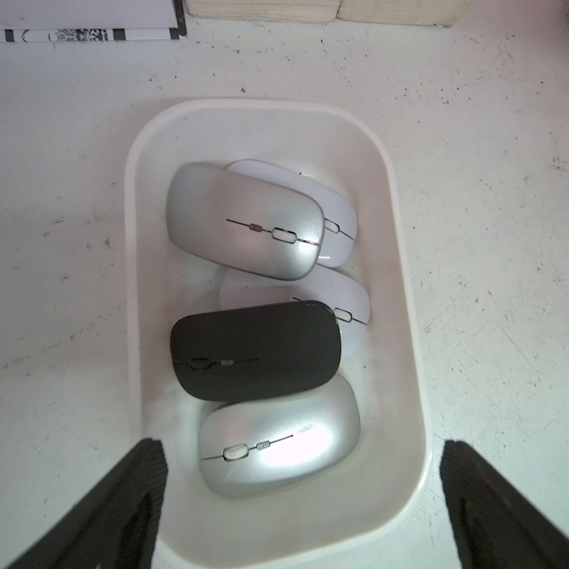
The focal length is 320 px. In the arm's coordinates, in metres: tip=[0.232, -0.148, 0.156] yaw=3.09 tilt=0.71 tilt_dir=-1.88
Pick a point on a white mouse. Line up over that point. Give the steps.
White mouse: pixel (339, 212)
Where the gripper would land: (275, 401)
Offset right in the image ~ 0.044 m
Offset up in the image ~ 0.127 m
Image right, in the arm's axes = (cos(yaw), sin(yaw)) = (cos(3.09), sin(3.09)) = (-0.999, 0.052)
Image up, in the arm's axes = (-sin(yaw), cos(yaw)) = (-0.052, -0.999)
Move = offset right * image right + offset up * image up = 0.044 * (-0.999, 0.052) + 0.127 * (-0.052, -0.999) = (-0.051, -0.125) m
Target = tip + move = (0.232, -0.148) + (-0.051, -0.125) = (0.181, -0.273) m
Length of the move = sqrt((-0.051)**2 + (-0.125)**2) = 0.135 m
Lined up to begin with (within 0.02 m)? 0.135 >= 0.02, so no
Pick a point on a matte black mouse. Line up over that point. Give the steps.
Matte black mouse: pixel (260, 352)
Where the gripper would land: (275, 401)
Offset right in the image ~ -0.012 m
Offset up in the image ~ 0.029 m
Image right, in the arm's axes = (cos(yaw), sin(yaw)) = (cos(3.09), sin(3.09)) = (-0.999, 0.052)
Image up, in the arm's axes = (-sin(yaw), cos(yaw)) = (-0.052, -0.999)
Move = offset right * image right + offset up * image up = -0.012 * (-0.999, 0.052) + 0.029 * (-0.052, -0.999) = (0.010, -0.030) m
Target = tip + move = (0.232, -0.148) + (0.010, -0.030) = (0.242, -0.178) m
Length of the move = sqrt(0.010**2 + (-0.030)**2) = 0.032 m
Lined up to begin with (within 0.02 m)? 0.032 >= 0.02, so no
